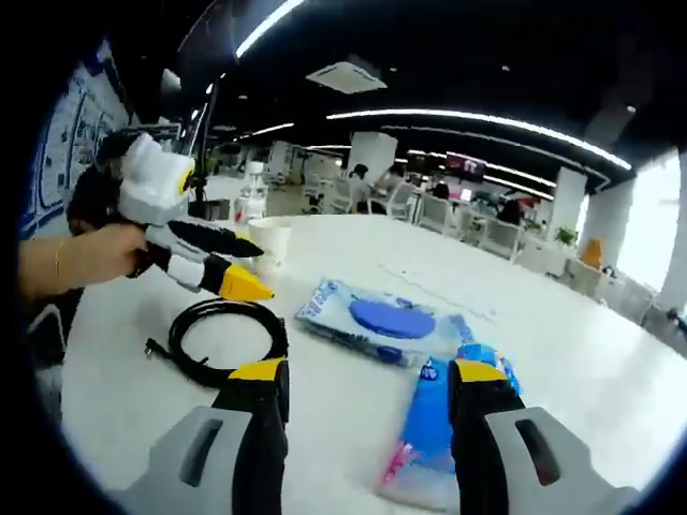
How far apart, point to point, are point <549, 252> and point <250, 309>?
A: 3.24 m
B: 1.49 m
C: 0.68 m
A

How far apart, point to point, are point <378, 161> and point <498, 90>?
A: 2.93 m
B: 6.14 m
A

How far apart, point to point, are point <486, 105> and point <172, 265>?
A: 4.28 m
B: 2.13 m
A

